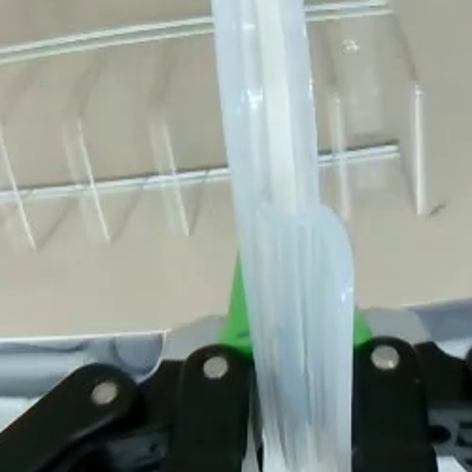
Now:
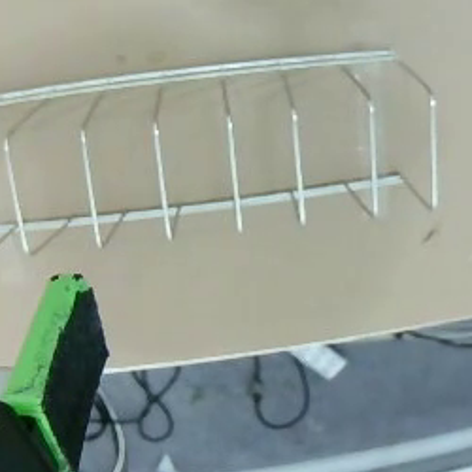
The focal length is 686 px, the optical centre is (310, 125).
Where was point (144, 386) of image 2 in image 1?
hidden
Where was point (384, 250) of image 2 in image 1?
[380, 225]
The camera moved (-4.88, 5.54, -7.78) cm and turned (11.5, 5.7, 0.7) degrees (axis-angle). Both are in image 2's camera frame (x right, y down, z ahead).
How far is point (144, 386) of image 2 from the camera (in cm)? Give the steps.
In image 1: hidden, so can't triangulate
Depth by eye ~ 147.3 cm
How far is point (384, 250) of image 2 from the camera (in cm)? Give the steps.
In image 1: (380, 225)
Lens distortion: small
Corrected for the turn = (380, 225) rotated by (-11.5, -5.7, -0.7) degrees = (315, 371)
Parallax in y = 371 - 250 = 121 px
Pixels from centre = 371 - 125 = 246 px
Depth = (focal length * move down - pixels from centre * move ahead) / parallax = (686 * 5.54 - 246 * (-7.78)) / 121 = (3800.44 - (-1913.88)) / 121 = 5714.32 / 121 = 47.2 cm
